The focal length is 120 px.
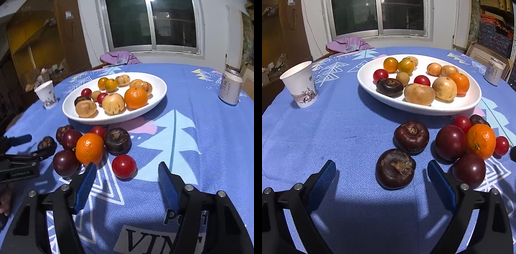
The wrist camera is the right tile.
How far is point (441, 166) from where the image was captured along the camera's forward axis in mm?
130

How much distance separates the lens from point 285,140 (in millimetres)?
149

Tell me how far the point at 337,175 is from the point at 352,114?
4.01 inches

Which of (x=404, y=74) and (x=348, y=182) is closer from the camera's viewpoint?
(x=348, y=182)

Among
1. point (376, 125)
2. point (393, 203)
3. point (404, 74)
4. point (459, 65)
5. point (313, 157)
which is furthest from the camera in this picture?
point (459, 65)

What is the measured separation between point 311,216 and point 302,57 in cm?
131.7

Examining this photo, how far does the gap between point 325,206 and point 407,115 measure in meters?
0.166

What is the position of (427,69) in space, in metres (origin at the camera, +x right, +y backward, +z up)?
(0.096, -0.266, 0.142)

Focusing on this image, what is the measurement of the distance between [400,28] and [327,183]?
1.563 m

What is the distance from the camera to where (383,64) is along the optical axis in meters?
0.263

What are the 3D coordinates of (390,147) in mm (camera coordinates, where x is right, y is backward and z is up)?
(2, -149, -24)

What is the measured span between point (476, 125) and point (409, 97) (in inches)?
3.84

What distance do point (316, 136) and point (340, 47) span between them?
1.018 meters

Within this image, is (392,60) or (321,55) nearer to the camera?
(392,60)

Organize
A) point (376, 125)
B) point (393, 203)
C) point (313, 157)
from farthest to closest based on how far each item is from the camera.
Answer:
point (376, 125), point (313, 157), point (393, 203)

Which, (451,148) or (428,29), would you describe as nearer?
(451,148)

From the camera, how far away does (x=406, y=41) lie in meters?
1.105

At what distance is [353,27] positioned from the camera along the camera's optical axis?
1.003 metres

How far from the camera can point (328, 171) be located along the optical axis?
0.304 ft

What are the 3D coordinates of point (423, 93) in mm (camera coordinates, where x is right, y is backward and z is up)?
(48, -159, 46)

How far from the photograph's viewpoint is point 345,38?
0.813m

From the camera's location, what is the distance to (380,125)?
0.172 metres

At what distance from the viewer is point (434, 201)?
103 mm
